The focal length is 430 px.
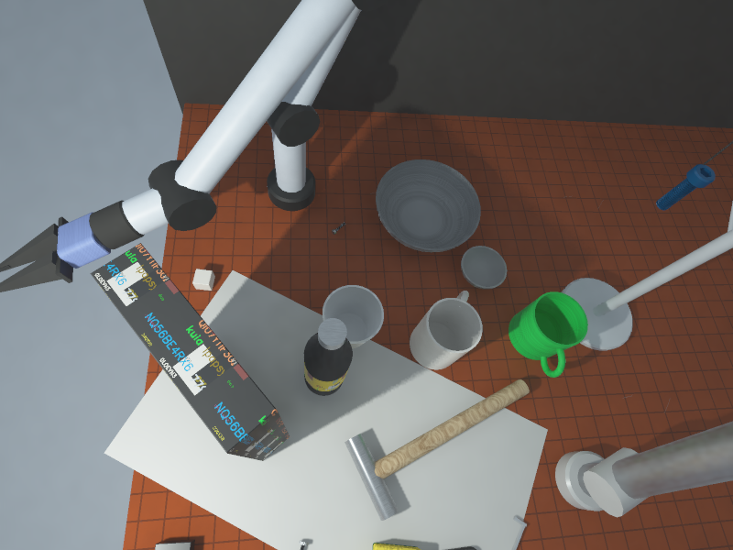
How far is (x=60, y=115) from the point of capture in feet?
5.047

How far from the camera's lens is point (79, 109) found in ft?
5.110

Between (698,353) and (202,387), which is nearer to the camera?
(202,387)

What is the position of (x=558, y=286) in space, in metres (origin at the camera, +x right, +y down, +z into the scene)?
(0.343, 0.020, 0.776)

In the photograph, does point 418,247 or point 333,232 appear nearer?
point 418,247

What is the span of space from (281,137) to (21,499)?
1.146 metres

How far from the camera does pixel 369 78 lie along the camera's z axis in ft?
2.664

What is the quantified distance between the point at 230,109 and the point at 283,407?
410mm

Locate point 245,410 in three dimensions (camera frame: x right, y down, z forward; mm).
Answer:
(-95, 106, 340)

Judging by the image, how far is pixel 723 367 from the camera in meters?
0.751

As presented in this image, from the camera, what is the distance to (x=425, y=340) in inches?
24.20

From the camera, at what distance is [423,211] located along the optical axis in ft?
2.625

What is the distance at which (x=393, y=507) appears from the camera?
0.576m

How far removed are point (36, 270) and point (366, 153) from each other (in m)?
0.562

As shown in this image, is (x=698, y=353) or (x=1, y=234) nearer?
(x=698, y=353)

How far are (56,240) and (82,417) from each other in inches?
31.38

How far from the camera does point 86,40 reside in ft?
5.555

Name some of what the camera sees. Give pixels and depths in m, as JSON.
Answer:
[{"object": "hammer", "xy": [422, 445], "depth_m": 0.611}, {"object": "cup", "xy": [355, 313], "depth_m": 0.697}, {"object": "mug", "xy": [554, 324], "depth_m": 0.733}]
